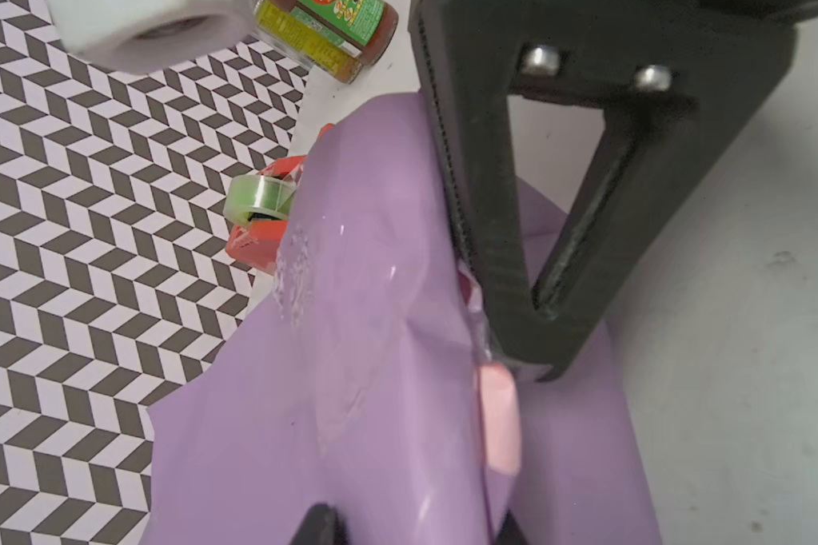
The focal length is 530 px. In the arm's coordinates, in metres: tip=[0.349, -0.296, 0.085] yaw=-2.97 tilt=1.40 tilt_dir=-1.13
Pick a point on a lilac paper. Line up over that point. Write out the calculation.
Lilac paper: at (333, 408)
Spot straight below the gripper: (387, 523)
Offset right in the picture ≈ -0.006 m
Offset up in the picture ≈ 0.020 m
Picture right, in the arm's axes = (cos(yaw), sin(yaw)) = (cos(-2.97), sin(-2.97)) = (-0.985, -0.171)
Picture up, in the arm's axes = (-sin(yaw), cos(yaw)) = (0.171, -0.985)
Move = offset right × picture right + offset up × picture up = -0.006 × (-0.985, -0.171) + 0.020 × (0.171, -0.985) = (0.009, -0.019) m
New position = tip + move = (0.349, -0.296) + (0.009, -0.019) = (0.358, -0.315) m
Length of the move = √(0.009² + (-0.019)²) = 0.021 m
Already lined up (within 0.02 m)? 0.021 ≥ 0.02, so no
